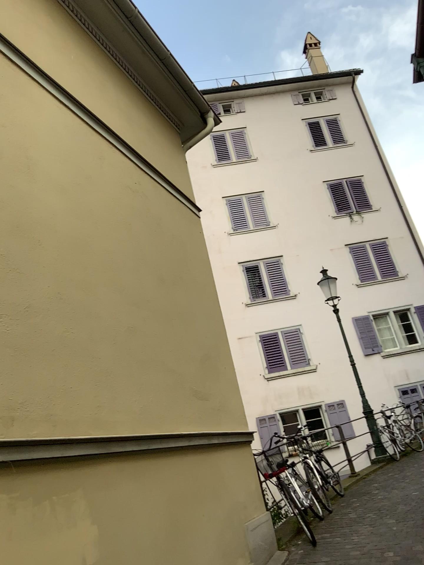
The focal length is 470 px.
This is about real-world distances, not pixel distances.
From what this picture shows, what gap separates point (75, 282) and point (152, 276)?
119cm

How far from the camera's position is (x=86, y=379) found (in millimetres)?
3086

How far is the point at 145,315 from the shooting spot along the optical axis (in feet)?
13.4

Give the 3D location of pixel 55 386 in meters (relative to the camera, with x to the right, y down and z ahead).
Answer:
(-0.94, 0.63, 2.81)

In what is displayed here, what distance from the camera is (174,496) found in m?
3.53

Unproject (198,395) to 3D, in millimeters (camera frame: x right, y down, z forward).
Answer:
(-136, 1100, 4551)

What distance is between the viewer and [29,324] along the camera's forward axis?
9.16ft

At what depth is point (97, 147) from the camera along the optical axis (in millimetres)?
4352

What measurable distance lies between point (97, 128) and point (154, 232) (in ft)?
3.76

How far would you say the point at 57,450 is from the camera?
259 centimetres

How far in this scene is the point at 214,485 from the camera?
13.7 feet

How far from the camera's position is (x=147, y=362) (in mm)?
3869

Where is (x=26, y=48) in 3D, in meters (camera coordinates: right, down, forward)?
(-1.50, -1.87, 3.80)

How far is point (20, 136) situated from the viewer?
3344 mm

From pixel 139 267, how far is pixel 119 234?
0.35 metres

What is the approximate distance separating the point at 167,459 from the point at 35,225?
6.53 feet

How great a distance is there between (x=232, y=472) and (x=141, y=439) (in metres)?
1.64

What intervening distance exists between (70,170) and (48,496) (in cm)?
243
